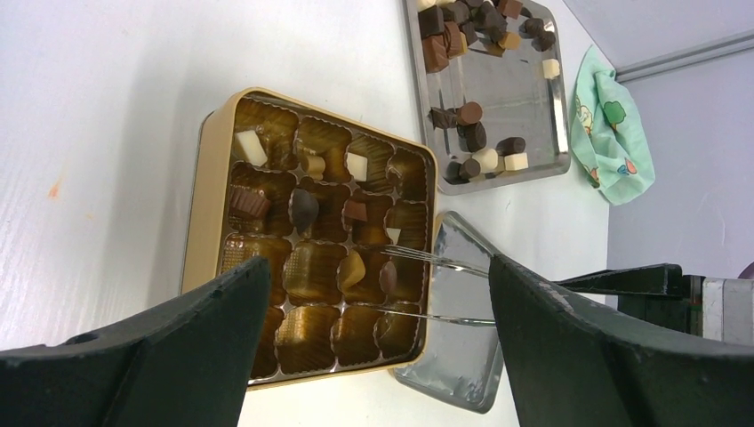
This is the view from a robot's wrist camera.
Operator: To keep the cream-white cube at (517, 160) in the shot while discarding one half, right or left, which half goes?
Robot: left
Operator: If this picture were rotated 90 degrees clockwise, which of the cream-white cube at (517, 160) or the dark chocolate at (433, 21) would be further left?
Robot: the cream-white cube
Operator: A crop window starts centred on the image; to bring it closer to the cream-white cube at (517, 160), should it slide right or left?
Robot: right
